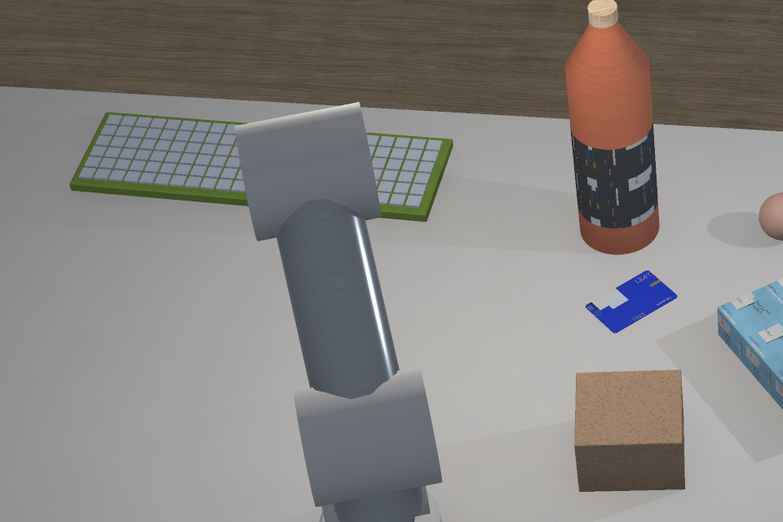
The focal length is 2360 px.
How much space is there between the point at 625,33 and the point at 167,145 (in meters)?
0.63

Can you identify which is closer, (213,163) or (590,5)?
(590,5)

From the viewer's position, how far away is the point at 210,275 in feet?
8.67

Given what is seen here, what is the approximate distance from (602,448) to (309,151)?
0.61 meters

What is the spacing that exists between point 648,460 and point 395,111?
669mm

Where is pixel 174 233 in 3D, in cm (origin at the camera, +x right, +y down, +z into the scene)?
(-24.8, -3.1, 270.0)

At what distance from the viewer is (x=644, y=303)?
8.290 ft

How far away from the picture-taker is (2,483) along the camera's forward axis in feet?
8.06

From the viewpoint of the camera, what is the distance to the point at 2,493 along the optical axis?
2.45 m

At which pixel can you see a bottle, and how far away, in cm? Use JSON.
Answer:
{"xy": [612, 135], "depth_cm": 246.6}

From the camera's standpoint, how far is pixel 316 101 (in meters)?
4.04

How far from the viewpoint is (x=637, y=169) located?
250.7 centimetres

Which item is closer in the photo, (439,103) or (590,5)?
(590,5)

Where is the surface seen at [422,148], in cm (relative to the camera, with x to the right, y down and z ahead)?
(3.5, -13.0, 272.7)

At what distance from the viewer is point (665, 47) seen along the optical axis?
4.02m

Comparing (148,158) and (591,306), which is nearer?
(591,306)

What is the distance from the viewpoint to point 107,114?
2847 mm

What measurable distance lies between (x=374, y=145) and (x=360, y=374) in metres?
0.96
